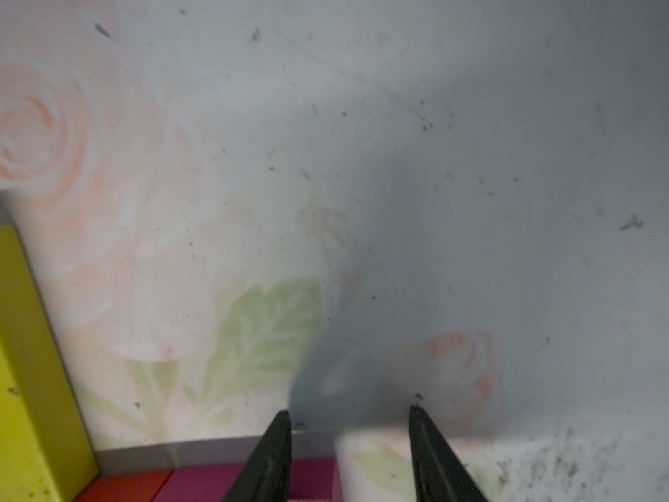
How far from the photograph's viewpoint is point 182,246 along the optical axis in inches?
3.57

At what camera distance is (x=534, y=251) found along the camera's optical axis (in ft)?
0.270

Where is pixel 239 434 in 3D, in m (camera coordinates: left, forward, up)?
(0.034, 0.100, -0.061)

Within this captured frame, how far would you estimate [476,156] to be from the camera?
0.079 m

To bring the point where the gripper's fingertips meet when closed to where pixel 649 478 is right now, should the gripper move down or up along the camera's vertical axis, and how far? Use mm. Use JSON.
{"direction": "down", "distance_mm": 19}

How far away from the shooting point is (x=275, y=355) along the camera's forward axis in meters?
0.094

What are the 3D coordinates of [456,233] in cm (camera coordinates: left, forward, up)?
(-3.6, 8.3, 0.5)

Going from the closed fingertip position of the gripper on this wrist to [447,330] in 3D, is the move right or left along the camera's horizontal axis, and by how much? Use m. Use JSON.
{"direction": "right", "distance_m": 0.034}

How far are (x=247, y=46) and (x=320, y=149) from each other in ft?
0.106

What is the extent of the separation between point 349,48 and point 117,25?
0.216ft

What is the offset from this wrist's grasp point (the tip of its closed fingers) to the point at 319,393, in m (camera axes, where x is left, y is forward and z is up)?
(0.007, 0.001, 0.007)

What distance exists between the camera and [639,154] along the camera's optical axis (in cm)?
7.6

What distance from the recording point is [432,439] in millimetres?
75

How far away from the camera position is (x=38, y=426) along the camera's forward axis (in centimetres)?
9.2

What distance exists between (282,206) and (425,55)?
5.5 cm

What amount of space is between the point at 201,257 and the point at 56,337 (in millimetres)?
62

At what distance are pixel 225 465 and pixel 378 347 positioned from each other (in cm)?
7.0

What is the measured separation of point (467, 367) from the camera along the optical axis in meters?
0.090

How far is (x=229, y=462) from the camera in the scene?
10.3cm

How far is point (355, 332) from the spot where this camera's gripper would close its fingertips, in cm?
2.8

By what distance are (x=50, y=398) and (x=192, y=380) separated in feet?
0.152

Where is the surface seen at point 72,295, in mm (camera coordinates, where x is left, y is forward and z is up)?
(89, 97, -14)
